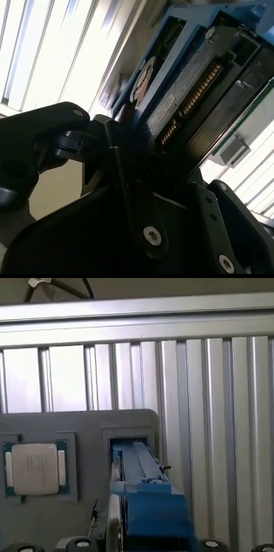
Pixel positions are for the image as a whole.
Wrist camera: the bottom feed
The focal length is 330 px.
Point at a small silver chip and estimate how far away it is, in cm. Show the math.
Pixel: (32, 468)
Opposite edges: (34, 443), (34, 495)
Size in the image = 495 - 443 = 52 px
True size ≈ 4.3 cm
Distance from the camera = focal length · true size / size in the image = 330 · 4.3 / 52 = 27.3 cm
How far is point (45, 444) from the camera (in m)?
0.266
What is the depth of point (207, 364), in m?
0.287
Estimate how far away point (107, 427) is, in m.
0.279
